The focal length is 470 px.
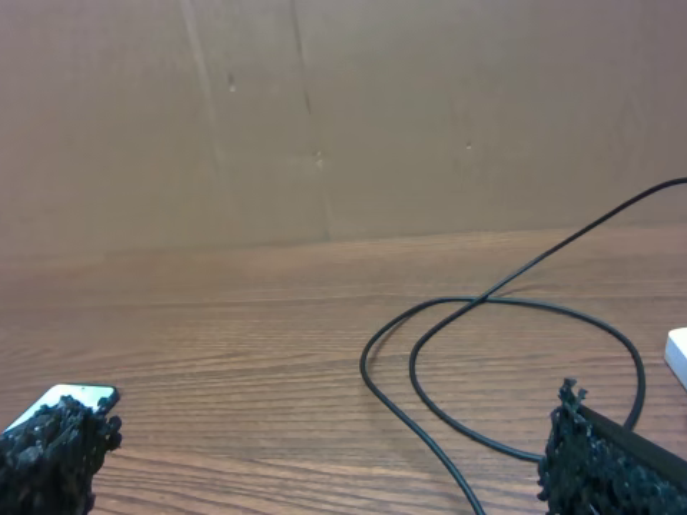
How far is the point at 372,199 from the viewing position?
626 mm

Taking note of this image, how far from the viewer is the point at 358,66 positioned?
56.1 centimetres

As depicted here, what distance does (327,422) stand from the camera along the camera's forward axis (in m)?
0.35

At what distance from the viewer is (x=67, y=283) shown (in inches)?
26.16

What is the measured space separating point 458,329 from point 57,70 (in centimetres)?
64.2

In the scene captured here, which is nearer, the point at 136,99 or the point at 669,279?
the point at 669,279

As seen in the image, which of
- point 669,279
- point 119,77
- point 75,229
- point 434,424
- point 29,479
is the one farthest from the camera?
point 75,229

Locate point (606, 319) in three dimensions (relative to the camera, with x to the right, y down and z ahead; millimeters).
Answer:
(230, 54, 412)

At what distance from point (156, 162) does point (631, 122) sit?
61.4cm

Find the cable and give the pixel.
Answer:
(504, 299)

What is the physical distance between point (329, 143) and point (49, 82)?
1.375 ft

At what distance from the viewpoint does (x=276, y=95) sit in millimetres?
594

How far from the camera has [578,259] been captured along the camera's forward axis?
51.3 centimetres

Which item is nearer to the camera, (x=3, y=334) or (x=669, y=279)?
(x=669, y=279)

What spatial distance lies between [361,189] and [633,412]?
1.320ft

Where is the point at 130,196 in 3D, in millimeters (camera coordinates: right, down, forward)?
(-325, -93, 699)

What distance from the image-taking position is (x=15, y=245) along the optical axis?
0.79 meters

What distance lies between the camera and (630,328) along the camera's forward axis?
0.40 m
